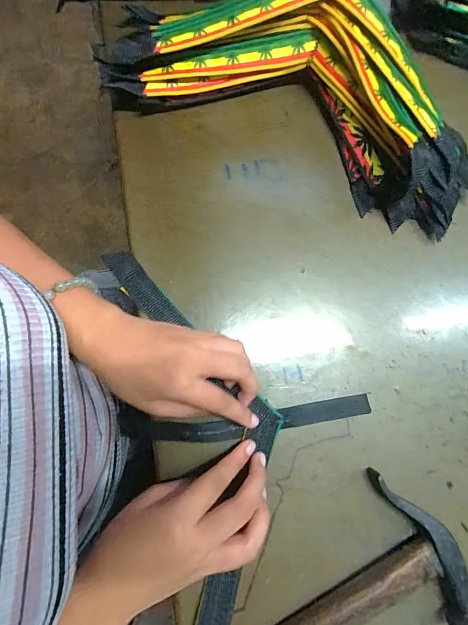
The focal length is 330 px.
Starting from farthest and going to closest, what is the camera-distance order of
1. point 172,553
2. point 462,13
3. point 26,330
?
1. point 462,13
2. point 172,553
3. point 26,330

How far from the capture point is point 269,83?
323 mm

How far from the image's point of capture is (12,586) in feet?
0.524

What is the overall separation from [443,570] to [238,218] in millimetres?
332

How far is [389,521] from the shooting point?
276mm

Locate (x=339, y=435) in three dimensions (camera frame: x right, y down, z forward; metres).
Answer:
(0.091, 0.105, 0.285)

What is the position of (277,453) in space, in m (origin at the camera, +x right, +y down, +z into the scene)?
(0.037, 0.119, 0.282)

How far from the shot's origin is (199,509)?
233 mm

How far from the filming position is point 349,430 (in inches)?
11.26

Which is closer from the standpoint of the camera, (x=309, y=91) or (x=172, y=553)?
(x=172, y=553)

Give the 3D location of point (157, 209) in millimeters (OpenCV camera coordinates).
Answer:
(-76, -103, 321)

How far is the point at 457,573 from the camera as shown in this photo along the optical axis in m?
0.251

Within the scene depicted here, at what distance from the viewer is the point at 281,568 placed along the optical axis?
0.271 m

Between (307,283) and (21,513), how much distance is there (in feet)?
0.853

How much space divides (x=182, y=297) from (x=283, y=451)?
0.161 m

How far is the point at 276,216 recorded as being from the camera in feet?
1.053

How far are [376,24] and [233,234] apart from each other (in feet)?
0.755

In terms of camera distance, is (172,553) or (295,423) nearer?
(172,553)

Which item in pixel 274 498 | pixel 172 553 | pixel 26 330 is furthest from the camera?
pixel 274 498

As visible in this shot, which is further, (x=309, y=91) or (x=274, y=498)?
(x=309, y=91)

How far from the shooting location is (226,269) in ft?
1.022

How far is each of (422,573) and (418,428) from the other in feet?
0.337

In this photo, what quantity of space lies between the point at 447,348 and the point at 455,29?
33.0 cm
